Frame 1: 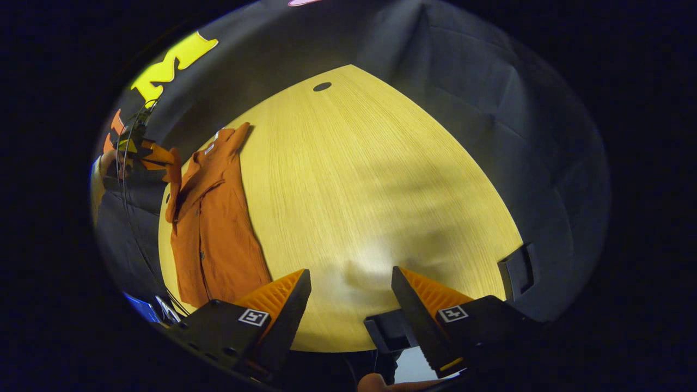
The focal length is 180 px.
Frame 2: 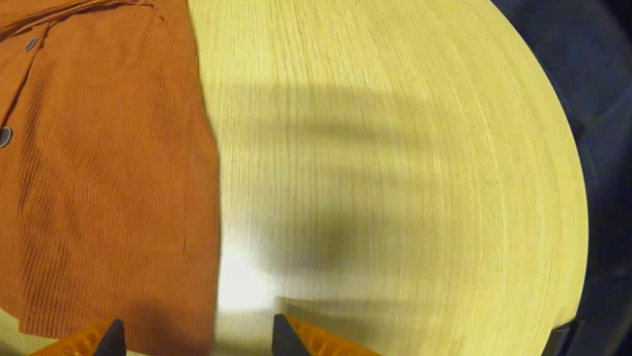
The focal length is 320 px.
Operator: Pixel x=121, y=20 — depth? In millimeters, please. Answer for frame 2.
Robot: Its depth is about 221 mm.
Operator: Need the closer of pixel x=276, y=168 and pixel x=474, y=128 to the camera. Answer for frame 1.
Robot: The closer one is pixel x=276, y=168.
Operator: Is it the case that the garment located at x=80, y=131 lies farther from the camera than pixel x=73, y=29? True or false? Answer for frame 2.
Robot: false
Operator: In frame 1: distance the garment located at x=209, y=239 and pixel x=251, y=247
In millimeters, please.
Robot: I get 144 mm.
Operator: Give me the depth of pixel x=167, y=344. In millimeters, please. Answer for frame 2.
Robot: It's 141 mm away.
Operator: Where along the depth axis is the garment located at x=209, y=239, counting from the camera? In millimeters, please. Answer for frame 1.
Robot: 271 mm or so.
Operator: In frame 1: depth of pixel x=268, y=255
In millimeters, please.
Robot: Roughly 232 mm from the viewpoint.
